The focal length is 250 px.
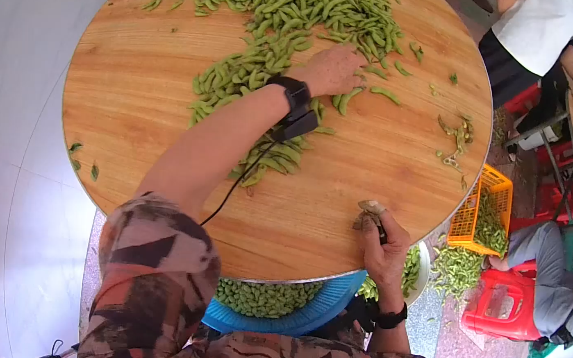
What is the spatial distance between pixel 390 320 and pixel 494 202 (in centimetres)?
140.0

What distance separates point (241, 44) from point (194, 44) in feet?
0.35

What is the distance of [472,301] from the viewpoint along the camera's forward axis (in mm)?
1077

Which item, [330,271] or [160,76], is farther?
[160,76]

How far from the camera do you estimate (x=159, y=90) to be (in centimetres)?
41.6

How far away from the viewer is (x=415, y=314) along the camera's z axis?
105.3cm

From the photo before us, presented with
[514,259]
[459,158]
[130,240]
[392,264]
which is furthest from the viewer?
[514,259]

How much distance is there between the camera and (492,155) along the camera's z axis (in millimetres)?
1279

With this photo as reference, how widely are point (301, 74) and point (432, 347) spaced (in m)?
1.52

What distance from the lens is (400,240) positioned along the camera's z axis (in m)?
0.31

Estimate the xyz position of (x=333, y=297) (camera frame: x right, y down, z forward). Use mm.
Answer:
(85, 217, 417)

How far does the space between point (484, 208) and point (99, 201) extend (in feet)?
5.47

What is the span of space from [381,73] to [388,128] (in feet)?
0.41

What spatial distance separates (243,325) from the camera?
37.8 cm

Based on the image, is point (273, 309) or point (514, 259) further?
point (514, 259)

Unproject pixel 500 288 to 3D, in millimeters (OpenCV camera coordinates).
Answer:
(1477, 754, 1132)

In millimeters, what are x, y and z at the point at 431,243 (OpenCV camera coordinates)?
(765, 339, 1134)

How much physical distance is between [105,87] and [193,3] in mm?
286

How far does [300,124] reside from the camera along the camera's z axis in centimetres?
33.5

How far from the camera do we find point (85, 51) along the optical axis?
43.8cm

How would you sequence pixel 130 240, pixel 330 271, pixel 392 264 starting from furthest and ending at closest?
1. pixel 330 271
2. pixel 392 264
3. pixel 130 240

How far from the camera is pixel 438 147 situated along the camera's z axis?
420 millimetres

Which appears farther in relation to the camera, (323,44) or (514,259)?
(514,259)
